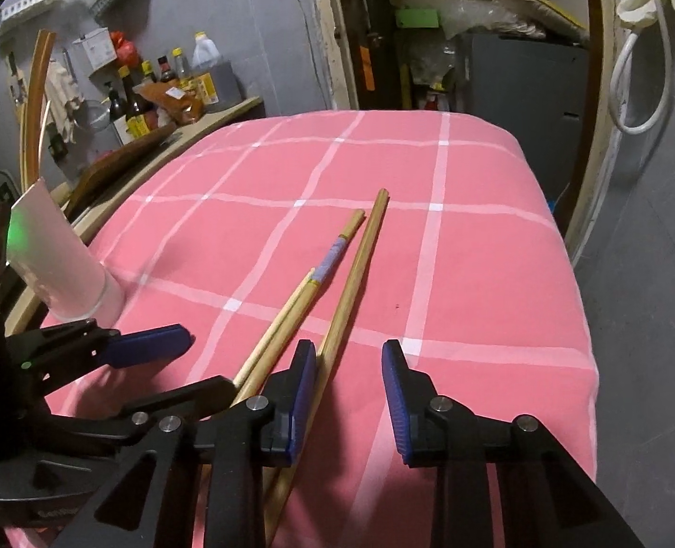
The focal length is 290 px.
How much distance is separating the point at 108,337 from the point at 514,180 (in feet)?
1.011

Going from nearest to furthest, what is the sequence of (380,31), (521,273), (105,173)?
(521,273)
(105,173)
(380,31)

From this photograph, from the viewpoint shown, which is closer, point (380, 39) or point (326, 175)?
point (326, 175)

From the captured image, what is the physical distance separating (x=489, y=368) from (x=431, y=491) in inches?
2.42

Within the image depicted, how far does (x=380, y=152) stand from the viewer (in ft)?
0.840

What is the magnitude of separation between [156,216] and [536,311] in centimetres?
34.0

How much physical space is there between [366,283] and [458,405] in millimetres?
96

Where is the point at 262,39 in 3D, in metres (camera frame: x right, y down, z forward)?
(-0.200, -0.610, 0.559)

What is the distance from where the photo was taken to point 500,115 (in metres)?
0.798

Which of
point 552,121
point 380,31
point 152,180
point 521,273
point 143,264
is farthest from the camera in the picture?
point 380,31

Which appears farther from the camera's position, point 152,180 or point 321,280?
point 152,180

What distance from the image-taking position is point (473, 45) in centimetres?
65.2

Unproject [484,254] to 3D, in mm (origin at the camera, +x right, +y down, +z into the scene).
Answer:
(87, -12, 159)

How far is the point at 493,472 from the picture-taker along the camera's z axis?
0.085 metres

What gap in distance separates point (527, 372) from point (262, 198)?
0.234 metres

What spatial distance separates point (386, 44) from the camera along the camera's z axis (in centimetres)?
107.3

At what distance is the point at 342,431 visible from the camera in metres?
0.111

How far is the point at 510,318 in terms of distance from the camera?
5.13 inches

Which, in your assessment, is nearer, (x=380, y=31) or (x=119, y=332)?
(x=119, y=332)

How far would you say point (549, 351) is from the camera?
112 millimetres

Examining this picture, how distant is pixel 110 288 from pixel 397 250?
0.750 ft

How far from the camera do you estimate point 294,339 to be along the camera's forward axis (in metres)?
0.148

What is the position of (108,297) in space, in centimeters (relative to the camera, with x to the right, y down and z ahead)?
(-18.8, 1.9, 18.5)
